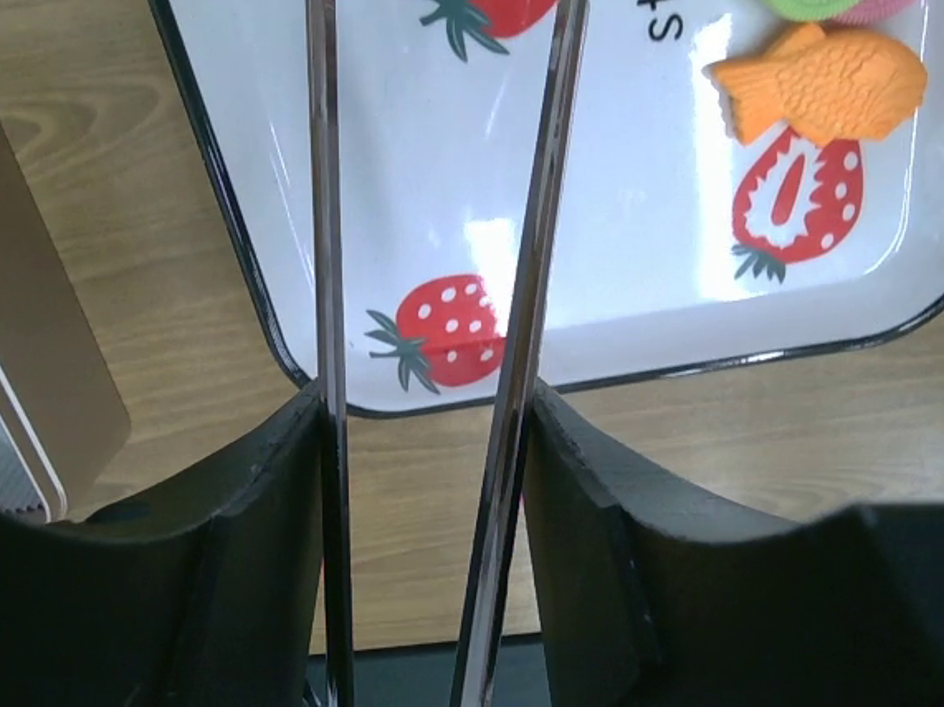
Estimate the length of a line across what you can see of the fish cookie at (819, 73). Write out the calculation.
Actual size ≈ 3.8 cm
Opposite edges: (819, 25), (819, 146)
Apparent size = 146 − 25 = 121 px
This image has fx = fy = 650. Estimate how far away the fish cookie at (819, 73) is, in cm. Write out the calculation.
Depth = focal length × actual size ÷ apparent size = 650 × 3.8 ÷ 121 = 20.4 cm
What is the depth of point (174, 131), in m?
0.239
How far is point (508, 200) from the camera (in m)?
0.241
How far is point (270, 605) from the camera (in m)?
0.090
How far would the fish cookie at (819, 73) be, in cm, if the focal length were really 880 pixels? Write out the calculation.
Depth = focal length × actual size ÷ apparent size = 880 × 3.8 ÷ 121 = 27.6 cm
